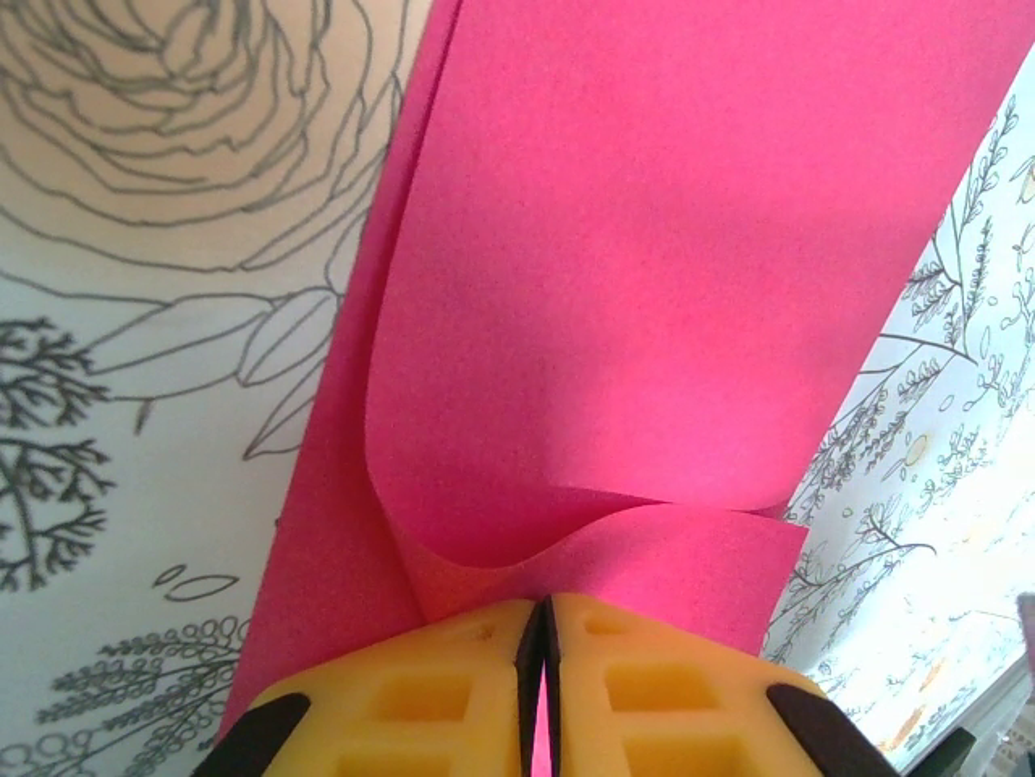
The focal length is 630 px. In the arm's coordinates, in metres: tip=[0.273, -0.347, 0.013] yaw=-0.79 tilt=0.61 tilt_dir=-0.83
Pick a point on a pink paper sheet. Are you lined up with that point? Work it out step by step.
Pink paper sheet: at (358, 575)
Where the gripper would land if lowered straight down: (534, 619)
Error right in the picture ≈ -0.025 m
Error up in the picture ≈ 0.022 m
Picture right, in the arm's axes = (cos(yaw), sin(yaw)) = (cos(-0.79), sin(-0.79)) = (0.704, -0.710)
Picture up, in the arm's axes = (-sin(yaw), cos(yaw)) = (0.710, 0.704)
Move = error right · picture right + error up · picture up = -0.025 · (0.704, -0.710) + 0.022 · (0.710, 0.704) = (-0.002, 0.033) m
New position = tip + move = (0.273, -0.347) + (-0.002, 0.033) = (0.271, -0.314) m
Distance to move = √((-0.002)² + 0.033²) = 0.033 m
Lined up (within 0.02 m)? 0.033 ≥ 0.02, so no
